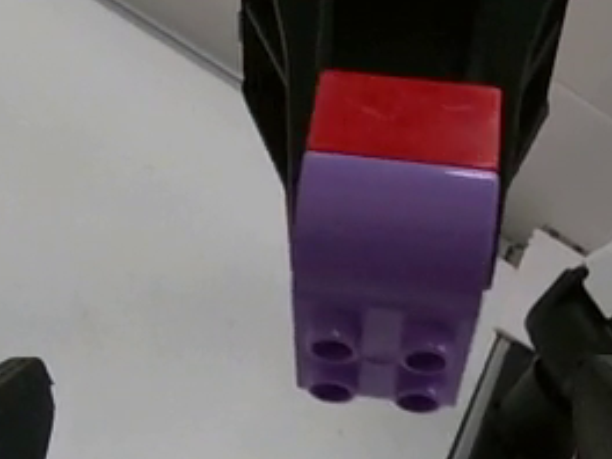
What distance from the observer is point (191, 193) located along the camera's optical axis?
0.731 m

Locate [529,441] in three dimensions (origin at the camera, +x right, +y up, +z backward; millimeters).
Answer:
(160, -152, -635)

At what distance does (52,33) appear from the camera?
820 millimetres

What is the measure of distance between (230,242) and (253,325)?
3.41 inches

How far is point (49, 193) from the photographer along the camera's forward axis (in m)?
0.663

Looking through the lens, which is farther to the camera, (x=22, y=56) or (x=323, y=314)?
(x=22, y=56)

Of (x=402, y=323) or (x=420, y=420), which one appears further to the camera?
(x=420, y=420)

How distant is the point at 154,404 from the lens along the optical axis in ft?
1.827

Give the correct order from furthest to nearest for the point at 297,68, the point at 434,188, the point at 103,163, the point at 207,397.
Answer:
the point at 103,163 > the point at 207,397 > the point at 297,68 > the point at 434,188

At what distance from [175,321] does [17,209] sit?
13.6 centimetres

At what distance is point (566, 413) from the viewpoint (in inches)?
24.26

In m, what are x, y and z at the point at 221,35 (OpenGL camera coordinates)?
(-0.087, 0.199, -0.954)

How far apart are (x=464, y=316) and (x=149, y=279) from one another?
511mm

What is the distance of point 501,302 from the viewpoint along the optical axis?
2.574 ft

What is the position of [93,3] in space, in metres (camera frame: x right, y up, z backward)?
(-0.203, 0.216, -0.890)

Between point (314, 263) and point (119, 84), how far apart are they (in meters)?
0.691

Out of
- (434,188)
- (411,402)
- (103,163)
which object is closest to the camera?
(434,188)

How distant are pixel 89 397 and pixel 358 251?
0.431 meters

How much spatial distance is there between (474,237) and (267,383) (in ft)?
1.572

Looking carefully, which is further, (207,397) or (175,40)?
(175,40)

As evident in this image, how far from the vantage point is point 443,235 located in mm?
143

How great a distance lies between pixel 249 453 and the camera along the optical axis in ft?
1.834

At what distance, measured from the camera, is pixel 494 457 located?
63.6cm
